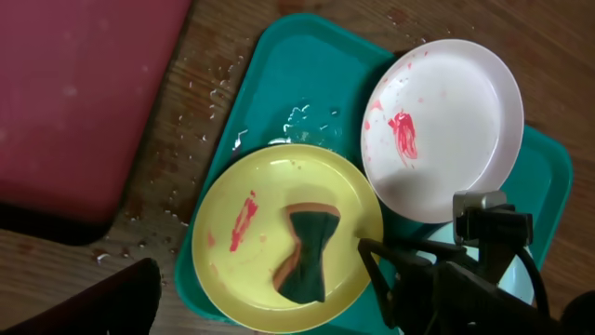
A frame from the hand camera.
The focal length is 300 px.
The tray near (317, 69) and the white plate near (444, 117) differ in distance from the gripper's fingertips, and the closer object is the tray.
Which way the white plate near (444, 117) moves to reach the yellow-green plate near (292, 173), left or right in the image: left.
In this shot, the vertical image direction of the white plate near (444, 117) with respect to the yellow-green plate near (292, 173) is up.
